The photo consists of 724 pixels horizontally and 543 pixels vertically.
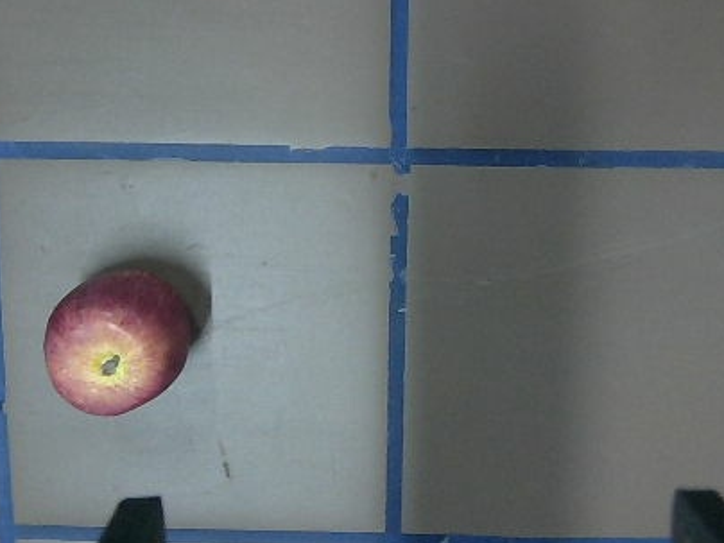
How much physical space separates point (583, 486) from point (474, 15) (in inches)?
11.35

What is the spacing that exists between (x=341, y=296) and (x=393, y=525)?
148 millimetres

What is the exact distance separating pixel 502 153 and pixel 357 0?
0.388 feet

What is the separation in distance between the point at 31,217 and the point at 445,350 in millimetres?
255

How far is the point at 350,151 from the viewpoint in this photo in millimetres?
471

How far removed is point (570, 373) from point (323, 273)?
15.8 centimetres

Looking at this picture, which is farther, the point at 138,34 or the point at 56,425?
the point at 56,425

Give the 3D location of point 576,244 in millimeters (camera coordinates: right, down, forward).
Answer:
(124, -16, 482)

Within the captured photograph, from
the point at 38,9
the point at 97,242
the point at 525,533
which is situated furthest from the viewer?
the point at 525,533

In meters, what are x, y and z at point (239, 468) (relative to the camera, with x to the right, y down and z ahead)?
(-0.075, 0.120, 0.516)

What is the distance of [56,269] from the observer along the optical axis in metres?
0.489

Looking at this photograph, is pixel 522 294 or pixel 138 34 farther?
pixel 522 294

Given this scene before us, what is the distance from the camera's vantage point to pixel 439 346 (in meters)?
0.497

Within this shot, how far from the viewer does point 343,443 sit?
0.512 metres

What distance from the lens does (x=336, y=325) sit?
49.5 centimetres

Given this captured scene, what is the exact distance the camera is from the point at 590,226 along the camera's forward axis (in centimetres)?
47.9

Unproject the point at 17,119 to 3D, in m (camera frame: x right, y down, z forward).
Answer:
(-0.197, -0.087, 0.468)

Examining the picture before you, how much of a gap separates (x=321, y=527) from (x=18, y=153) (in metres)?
0.289

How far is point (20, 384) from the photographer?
50.5cm

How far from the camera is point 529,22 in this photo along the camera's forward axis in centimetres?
45.3

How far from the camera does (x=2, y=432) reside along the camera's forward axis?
512 mm

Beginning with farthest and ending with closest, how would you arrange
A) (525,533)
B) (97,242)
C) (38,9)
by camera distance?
(525,533) > (97,242) > (38,9)

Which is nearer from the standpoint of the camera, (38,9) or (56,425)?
(38,9)
